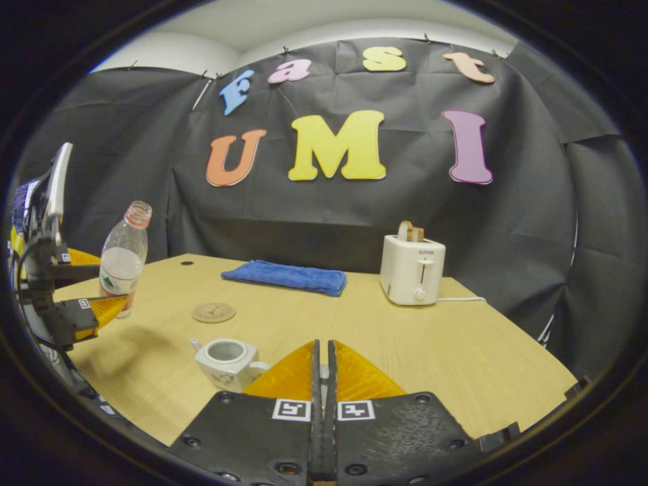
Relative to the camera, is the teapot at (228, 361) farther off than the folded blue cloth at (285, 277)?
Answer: no
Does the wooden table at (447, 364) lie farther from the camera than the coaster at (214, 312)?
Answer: no
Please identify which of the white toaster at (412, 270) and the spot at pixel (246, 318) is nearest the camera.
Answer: the spot at pixel (246, 318)
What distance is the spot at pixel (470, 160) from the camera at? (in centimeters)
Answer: 51.5 cm
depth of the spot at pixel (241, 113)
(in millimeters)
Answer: 844 mm
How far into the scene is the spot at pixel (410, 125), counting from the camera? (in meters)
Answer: 0.599 m
